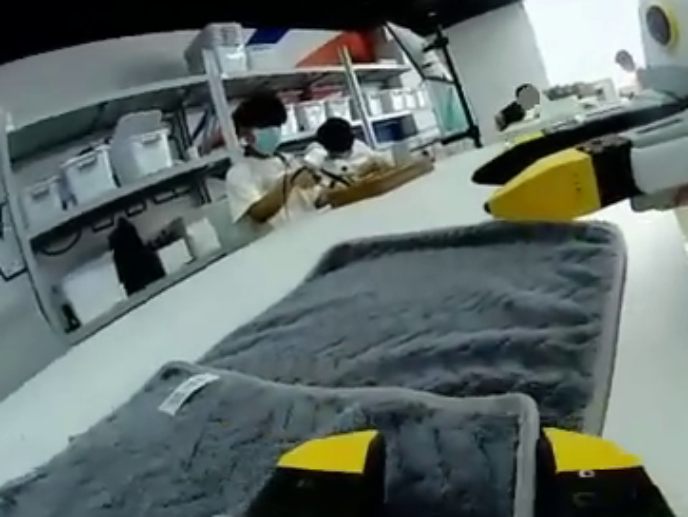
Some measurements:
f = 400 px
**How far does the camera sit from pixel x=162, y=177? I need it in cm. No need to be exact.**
218 centimeters.

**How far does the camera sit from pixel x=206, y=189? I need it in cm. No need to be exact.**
306 centimeters.

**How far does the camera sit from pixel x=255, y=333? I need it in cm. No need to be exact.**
35 centimeters.

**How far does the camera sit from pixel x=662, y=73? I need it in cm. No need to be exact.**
15 centimeters.

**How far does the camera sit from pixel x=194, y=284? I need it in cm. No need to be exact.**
93 centimeters.

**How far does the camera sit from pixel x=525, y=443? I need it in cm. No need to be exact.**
11 centimeters.

